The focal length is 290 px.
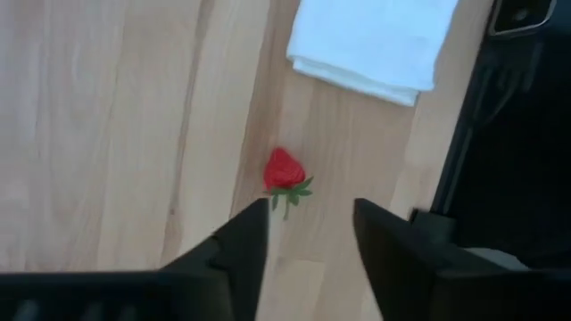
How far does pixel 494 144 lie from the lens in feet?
0.851

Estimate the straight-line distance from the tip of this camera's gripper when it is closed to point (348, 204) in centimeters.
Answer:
15.2

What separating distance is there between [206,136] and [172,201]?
5.7 centimetres

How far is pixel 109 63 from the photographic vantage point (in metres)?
0.196

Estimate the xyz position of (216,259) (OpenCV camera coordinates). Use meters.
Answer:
(-0.015, 0.021, 0.062)

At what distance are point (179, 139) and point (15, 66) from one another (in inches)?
4.34

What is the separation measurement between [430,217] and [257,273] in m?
0.230

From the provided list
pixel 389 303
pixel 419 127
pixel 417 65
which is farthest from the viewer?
pixel 419 127

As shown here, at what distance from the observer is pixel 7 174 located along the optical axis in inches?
7.75

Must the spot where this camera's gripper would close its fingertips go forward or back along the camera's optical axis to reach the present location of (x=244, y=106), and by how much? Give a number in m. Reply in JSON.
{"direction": "forward", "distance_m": 0.111}

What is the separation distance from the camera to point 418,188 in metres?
0.265

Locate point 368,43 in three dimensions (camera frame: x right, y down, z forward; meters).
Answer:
(0.062, -0.092, 0.220)

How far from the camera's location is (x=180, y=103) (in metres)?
0.211

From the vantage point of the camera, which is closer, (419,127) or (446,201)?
(419,127)

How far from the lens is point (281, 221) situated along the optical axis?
244 mm

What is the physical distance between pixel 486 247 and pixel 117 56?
13.97 inches

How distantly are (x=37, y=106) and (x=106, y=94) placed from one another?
4.4 cm

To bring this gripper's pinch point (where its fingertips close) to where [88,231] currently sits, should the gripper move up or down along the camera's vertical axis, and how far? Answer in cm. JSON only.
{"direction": "down", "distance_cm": 3.2}

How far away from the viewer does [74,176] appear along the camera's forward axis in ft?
0.675

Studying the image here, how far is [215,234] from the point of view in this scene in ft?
0.250

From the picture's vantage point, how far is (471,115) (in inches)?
10.23

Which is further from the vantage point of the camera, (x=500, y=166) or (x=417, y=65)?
(x=500, y=166)

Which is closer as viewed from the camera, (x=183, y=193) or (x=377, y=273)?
(x=377, y=273)

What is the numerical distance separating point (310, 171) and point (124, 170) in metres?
0.143

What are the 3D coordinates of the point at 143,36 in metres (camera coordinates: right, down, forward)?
(-0.100, -0.088, 0.197)

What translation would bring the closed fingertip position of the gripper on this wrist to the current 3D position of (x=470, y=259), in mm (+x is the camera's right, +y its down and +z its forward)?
(30, 2, -47)

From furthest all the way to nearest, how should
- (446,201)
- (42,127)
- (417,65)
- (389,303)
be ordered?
(446,201)
(417,65)
(42,127)
(389,303)
